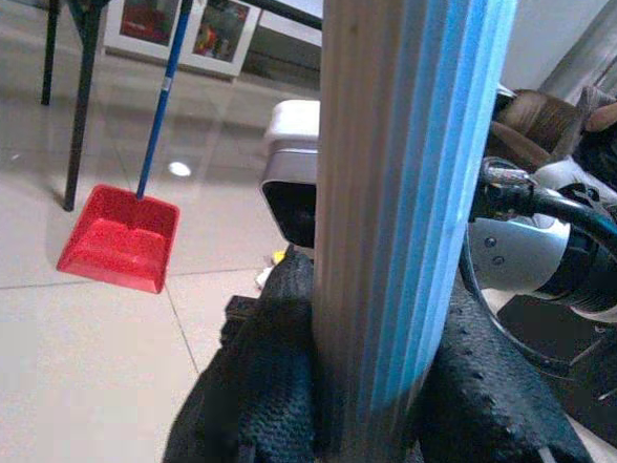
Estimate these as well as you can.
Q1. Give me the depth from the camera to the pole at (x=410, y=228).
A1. approximately 5.5 centimeters

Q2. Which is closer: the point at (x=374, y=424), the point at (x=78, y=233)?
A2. the point at (x=374, y=424)

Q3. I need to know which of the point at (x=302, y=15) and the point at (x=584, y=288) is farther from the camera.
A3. the point at (x=302, y=15)

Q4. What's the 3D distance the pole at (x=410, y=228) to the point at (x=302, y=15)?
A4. approximately 111.9 centimeters

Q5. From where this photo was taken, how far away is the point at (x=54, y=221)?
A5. approximately 108.1 centimeters

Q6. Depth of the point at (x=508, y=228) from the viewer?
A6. approximately 21.9 centimeters

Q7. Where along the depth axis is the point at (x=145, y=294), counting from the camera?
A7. approximately 105.4 centimeters

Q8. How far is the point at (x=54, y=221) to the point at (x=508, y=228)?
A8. approximately 114.8 centimeters

